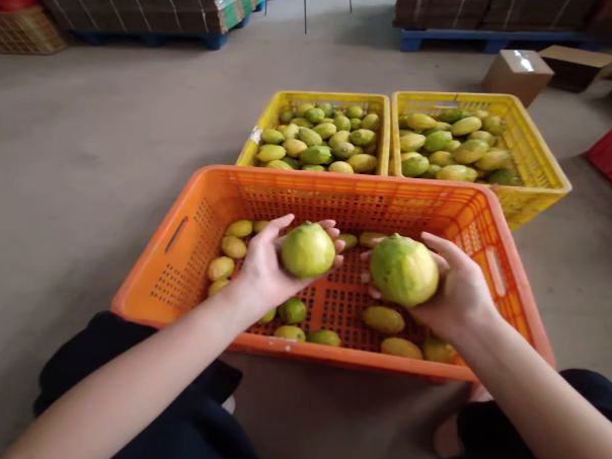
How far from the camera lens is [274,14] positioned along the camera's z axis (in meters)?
1.941

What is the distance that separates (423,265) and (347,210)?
1.603 feet

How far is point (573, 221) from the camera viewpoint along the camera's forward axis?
92.2 centimetres

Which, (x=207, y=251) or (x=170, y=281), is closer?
(x=170, y=281)

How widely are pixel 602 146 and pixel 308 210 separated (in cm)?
108.8

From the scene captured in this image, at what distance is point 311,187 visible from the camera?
2.231 feet

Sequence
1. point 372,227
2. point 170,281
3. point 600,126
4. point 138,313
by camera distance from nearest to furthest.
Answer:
point 138,313 → point 170,281 → point 372,227 → point 600,126

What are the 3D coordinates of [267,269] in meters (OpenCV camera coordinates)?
(-0.038, 0.049, 0.323)

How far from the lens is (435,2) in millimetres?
1348

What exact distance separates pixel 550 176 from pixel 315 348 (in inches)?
27.71

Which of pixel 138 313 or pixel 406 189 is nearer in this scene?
pixel 138 313

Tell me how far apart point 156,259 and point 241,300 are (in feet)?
1.087

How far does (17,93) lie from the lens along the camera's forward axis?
1450 millimetres

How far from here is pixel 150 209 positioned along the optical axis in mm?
975

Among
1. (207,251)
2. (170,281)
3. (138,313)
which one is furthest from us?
(207,251)

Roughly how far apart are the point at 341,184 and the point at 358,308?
0.385 meters

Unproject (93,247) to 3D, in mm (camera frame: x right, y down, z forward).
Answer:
(-609, 65, 910)

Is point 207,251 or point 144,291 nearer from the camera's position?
point 144,291

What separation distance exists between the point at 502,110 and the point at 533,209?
1.438 feet

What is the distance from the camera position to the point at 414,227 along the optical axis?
32.89 inches

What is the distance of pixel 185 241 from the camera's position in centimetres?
65.8

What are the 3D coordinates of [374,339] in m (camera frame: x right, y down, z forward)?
(0.144, 0.305, 0.755)

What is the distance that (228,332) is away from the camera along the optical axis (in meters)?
0.304
